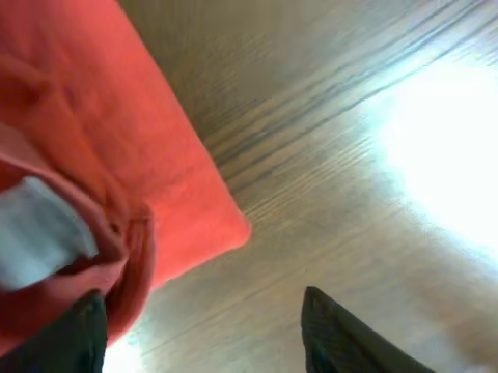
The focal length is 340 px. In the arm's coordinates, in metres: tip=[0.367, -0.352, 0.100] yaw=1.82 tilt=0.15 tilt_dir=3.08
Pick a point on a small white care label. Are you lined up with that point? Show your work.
Small white care label: pixel (8, 223)
Where the gripper would land: (198, 214)
Error right in the picture ≈ -0.064 m
Error up in the picture ≈ 0.014 m, ignoring height (the point only appears below the landing spot because of the viewpoint)
Picture right, in the arm's axes = (cos(yaw), sin(yaw)) = (cos(1.82), sin(1.82)) = (-0.247, 0.969)
Picture up, in the arm's axes = (-sin(yaw), cos(yaw)) = (-0.969, -0.247)
Move = error right × picture right + error up × picture up = -0.064 × (-0.247, 0.969) + 0.014 × (-0.969, -0.247) = (0.002, -0.065) m
Target = tip + move = (0.367, -0.352) + (0.002, -0.065) = (0.369, -0.417) m
Distance to move = √(0.002² + (-0.065)²) = 0.065 m
Lined up (within 0.02 m)? 0.065 ≥ 0.02, so no
